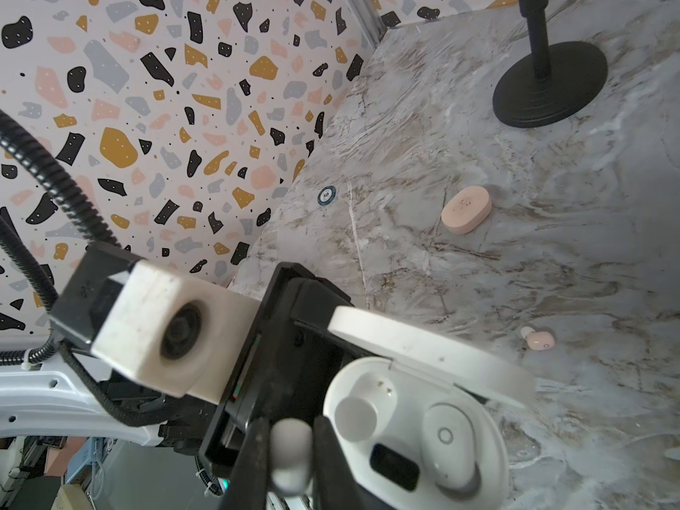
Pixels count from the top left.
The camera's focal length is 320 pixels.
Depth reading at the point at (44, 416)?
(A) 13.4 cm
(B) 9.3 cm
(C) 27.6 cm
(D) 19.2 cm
(C)
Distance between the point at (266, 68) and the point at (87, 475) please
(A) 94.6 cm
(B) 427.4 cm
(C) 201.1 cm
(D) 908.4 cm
(A)
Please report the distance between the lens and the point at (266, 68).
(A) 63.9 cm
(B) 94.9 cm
(A)
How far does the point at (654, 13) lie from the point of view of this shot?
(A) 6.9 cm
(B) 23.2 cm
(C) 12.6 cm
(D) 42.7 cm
(D)
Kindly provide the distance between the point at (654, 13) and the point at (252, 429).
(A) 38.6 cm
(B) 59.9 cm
(B)
